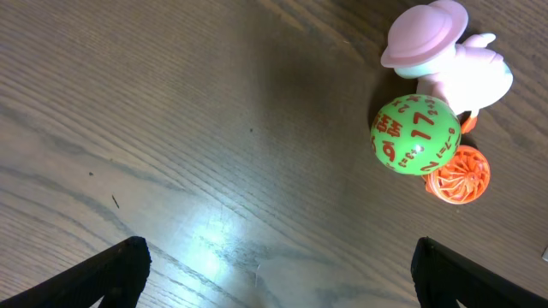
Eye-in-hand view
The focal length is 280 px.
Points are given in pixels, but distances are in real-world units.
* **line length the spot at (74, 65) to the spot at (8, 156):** 10.7 centimeters
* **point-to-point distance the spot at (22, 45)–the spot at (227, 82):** 19.0 centimeters
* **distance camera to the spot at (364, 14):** 25.3 centimeters
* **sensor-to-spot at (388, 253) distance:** 26.8 centimeters
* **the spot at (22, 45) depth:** 25.2 centimeters
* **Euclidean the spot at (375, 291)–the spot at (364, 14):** 26.4 centimeters
